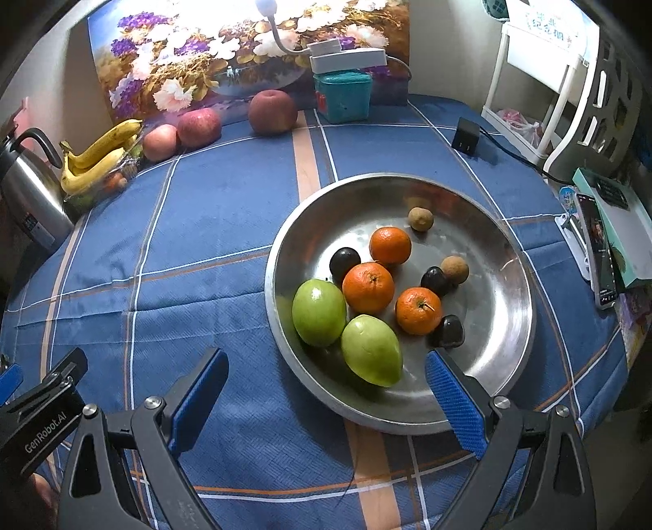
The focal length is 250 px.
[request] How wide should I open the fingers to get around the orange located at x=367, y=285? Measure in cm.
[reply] 3.8
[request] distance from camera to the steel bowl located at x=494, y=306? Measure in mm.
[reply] 192
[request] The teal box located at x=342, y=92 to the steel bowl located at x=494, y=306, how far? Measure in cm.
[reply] 34.5
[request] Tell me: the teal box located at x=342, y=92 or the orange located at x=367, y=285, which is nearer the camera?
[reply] orange
